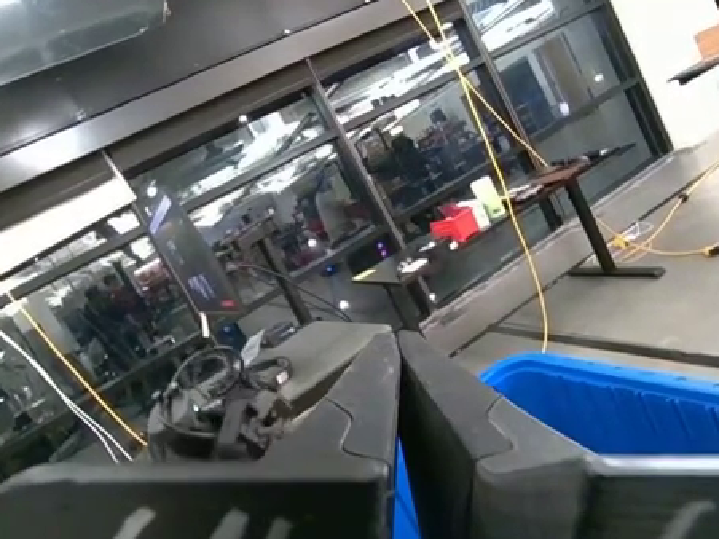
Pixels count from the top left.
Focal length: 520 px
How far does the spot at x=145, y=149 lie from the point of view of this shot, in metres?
3.362 metres.
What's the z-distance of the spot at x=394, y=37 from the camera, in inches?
157.0 inches.
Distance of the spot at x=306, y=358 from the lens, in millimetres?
1263 millimetres.
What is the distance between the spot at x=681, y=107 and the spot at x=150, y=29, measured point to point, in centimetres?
455.1 centimetres.
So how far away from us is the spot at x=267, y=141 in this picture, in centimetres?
370.8 centimetres.
